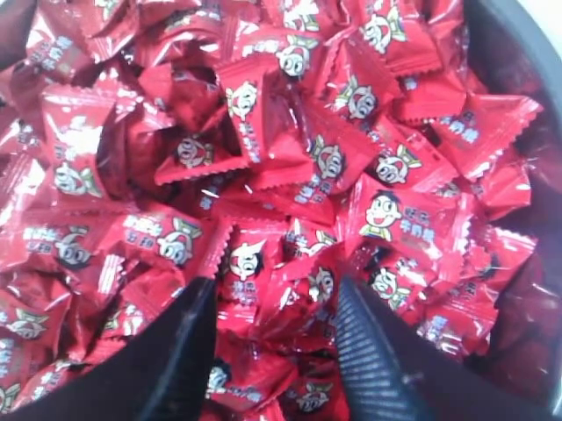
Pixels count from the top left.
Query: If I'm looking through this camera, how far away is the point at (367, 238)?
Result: 14 cm
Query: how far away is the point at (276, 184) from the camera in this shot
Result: 15 cm
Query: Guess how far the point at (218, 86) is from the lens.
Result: 15 cm
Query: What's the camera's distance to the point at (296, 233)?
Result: 16 cm
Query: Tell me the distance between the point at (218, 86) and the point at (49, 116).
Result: 5 cm
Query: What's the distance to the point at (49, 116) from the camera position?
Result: 13 cm
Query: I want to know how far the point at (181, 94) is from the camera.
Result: 14 cm
